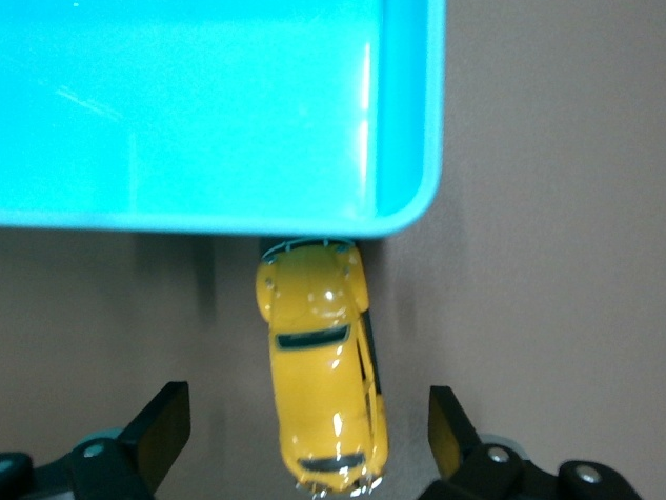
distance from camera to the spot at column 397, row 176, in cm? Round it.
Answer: about 14 cm
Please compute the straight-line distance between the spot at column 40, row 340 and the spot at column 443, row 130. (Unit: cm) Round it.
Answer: about 22 cm
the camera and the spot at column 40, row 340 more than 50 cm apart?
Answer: no
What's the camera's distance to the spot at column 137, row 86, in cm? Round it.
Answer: about 20 cm
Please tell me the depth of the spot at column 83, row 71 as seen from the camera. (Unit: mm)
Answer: about 204 mm
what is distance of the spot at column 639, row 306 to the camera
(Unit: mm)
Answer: about 184 mm
